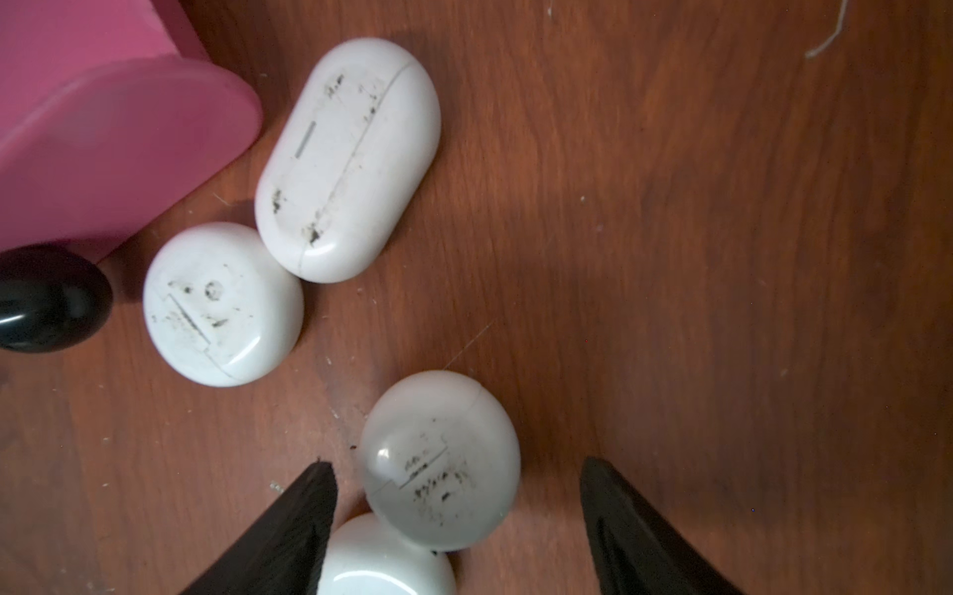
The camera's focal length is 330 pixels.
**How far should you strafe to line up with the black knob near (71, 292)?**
Left by 11.7 centimetres

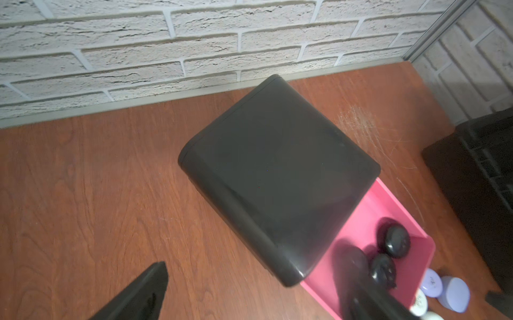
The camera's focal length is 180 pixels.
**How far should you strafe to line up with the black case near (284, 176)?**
Right by 3.7 centimetres

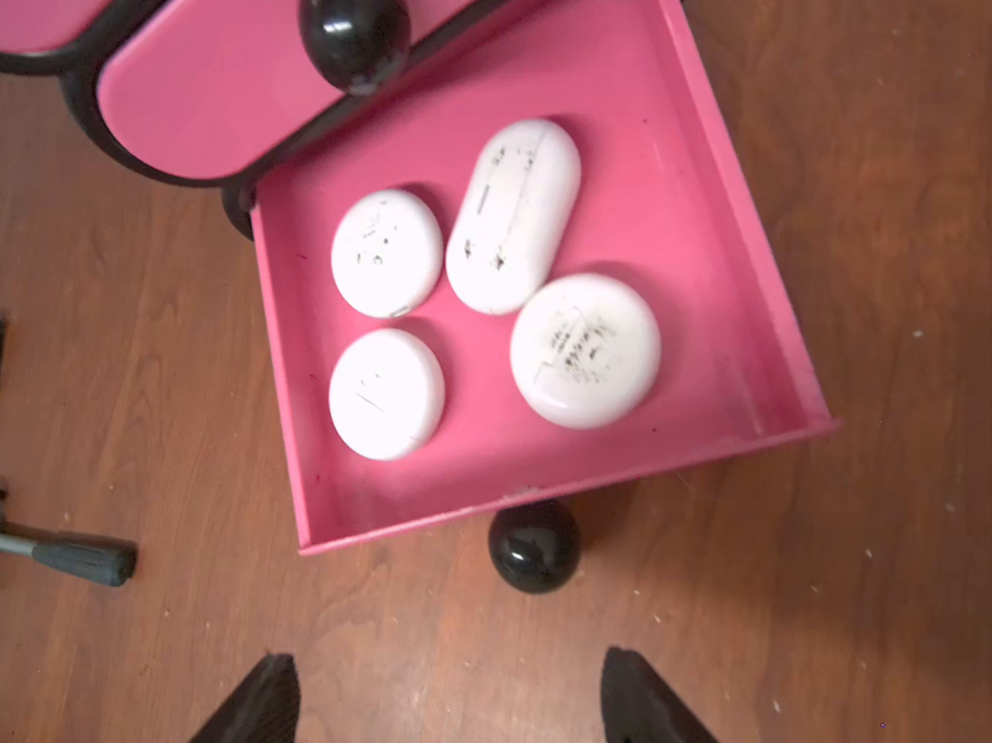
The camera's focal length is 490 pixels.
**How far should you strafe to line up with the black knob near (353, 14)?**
Left by 2.8 centimetres

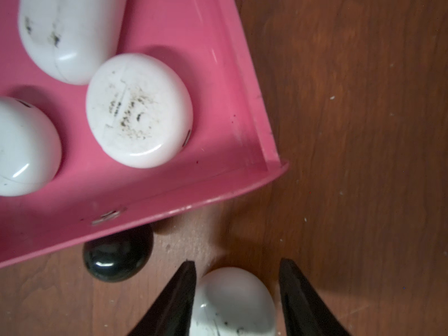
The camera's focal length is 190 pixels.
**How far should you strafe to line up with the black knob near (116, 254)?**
Left by 5.8 centimetres

